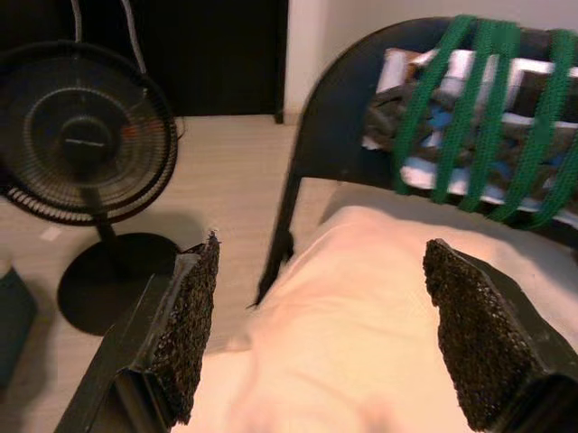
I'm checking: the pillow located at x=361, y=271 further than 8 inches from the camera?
yes
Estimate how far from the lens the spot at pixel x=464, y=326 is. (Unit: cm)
~8.7 centimeters
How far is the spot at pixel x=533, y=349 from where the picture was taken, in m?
~0.066 meters
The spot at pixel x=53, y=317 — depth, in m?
~0.910 meters
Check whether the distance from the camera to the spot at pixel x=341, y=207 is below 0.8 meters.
yes
